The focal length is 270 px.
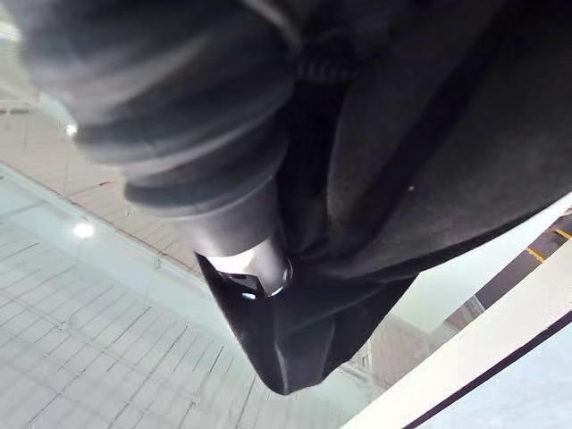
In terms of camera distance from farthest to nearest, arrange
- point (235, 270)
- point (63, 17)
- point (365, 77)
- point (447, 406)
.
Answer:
1. point (447, 406)
2. point (235, 270)
3. point (365, 77)
4. point (63, 17)

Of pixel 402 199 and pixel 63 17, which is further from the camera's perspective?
pixel 402 199

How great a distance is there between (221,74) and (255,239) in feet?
0.131

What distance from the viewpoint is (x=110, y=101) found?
43 mm

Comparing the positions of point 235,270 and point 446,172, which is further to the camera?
point 235,270

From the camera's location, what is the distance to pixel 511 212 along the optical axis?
0.202 ft

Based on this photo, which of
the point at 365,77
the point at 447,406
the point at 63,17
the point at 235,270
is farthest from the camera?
the point at 447,406

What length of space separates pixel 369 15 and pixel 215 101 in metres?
0.035

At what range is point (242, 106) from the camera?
0.050m

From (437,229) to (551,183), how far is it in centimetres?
2.2

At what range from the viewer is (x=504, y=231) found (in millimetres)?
70

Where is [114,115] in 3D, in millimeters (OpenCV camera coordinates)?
(-27, -18, 45)

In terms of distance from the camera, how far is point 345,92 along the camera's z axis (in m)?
0.061

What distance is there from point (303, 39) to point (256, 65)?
13mm

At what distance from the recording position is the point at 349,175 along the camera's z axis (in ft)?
0.219

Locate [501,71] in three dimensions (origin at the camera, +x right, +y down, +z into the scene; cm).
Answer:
(4.0, -2.8, 4.8)

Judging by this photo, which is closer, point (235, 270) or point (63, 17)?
point (63, 17)

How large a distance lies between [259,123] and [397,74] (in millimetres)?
30

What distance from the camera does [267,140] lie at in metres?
0.057

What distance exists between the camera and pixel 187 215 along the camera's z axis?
0.057 metres

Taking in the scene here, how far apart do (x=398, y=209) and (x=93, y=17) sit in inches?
2.62

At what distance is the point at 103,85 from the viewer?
4.2 cm

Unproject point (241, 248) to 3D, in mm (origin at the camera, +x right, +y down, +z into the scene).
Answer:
(-10, 6, 73)
